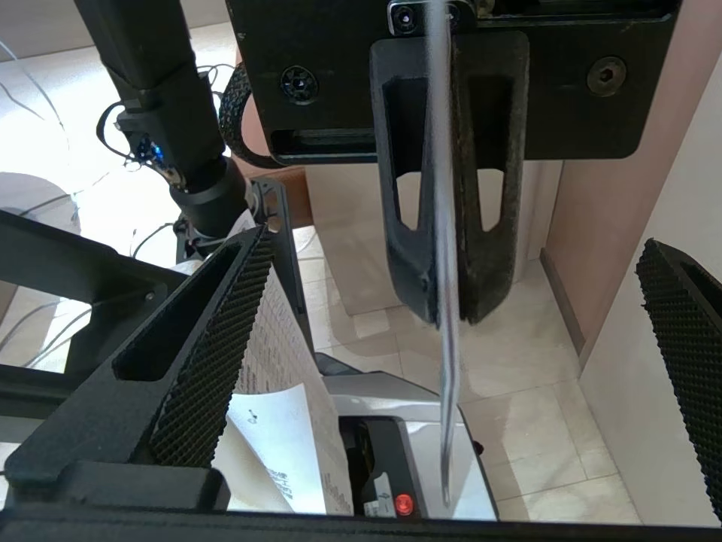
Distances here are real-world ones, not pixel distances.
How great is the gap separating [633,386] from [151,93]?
756mm

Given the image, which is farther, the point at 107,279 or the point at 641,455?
the point at 641,455

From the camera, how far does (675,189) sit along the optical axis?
0.517 m

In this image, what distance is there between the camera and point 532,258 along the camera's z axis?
1.170 meters

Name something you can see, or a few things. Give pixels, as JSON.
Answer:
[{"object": "sign", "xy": [444, 316]}]

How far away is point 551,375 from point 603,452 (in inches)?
7.17

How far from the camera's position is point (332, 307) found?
121.6 centimetres

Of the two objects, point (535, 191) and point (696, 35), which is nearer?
point (696, 35)

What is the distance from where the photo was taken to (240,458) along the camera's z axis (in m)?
0.291

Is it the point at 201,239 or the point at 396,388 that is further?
the point at 396,388

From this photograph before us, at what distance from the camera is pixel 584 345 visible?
0.959 metres

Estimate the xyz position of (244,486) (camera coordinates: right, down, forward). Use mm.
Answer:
(-70, 129, 297)

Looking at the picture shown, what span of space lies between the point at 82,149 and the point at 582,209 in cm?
155.4

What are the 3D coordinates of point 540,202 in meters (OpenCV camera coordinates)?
(0.390, -0.150, 1.018)

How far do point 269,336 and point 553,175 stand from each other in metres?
0.783

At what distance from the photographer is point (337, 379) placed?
85.2 centimetres

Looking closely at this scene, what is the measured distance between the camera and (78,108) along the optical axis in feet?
5.917

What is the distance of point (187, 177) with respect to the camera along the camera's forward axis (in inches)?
20.83
